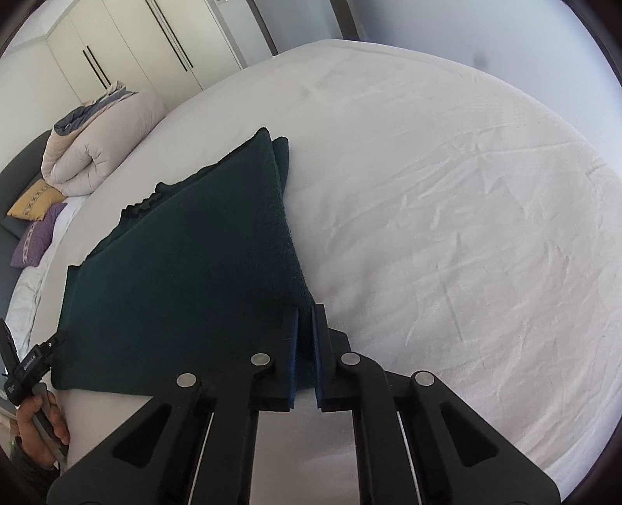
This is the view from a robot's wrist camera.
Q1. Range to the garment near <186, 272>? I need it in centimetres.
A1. Approx. 15.3 centimetres

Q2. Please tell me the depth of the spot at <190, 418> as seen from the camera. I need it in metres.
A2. Approx. 0.051 metres

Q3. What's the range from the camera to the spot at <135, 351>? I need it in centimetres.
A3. Approx. 14.1 centimetres

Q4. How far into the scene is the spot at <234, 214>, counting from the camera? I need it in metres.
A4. Approx. 0.165 metres

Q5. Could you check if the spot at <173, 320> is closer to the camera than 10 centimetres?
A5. No

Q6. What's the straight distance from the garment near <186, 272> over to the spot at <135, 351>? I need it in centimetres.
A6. Approx. 8.2 centimetres

